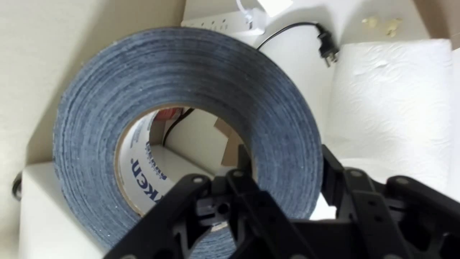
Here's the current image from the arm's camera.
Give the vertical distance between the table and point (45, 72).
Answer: Roughly 251 mm
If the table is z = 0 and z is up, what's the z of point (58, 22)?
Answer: Roughly 240 mm
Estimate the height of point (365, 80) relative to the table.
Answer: Roughly 23 mm
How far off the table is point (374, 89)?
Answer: Roughly 24 mm
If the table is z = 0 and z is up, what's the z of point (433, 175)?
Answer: Roughly 0 mm
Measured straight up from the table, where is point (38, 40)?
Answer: Roughly 266 mm
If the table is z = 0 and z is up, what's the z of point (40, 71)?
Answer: Roughly 259 mm
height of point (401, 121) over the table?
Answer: Roughly 19 mm
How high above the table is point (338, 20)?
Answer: Roughly 0 mm
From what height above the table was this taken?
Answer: Roughly 462 mm
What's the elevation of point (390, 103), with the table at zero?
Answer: Roughly 22 mm
